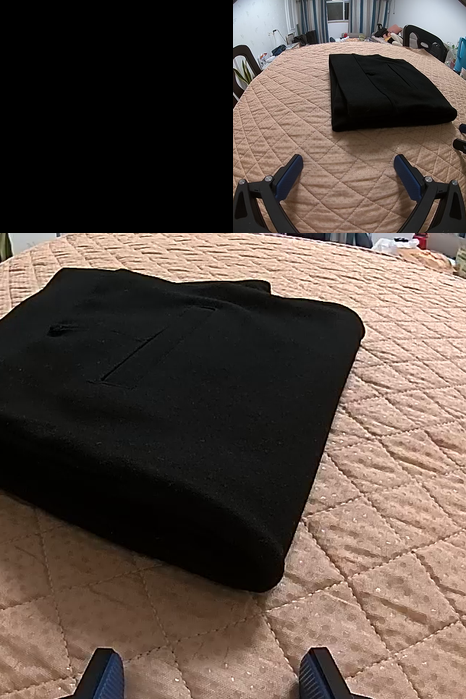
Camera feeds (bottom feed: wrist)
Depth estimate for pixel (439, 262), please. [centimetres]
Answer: That's 139.0cm.
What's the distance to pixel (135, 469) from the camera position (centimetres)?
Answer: Roughly 13.6cm from the viewpoint.
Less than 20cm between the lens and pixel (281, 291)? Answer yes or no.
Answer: No.
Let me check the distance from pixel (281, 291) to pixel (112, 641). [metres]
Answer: About 0.308m apart.
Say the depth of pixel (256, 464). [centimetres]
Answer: It's 14.4cm away.
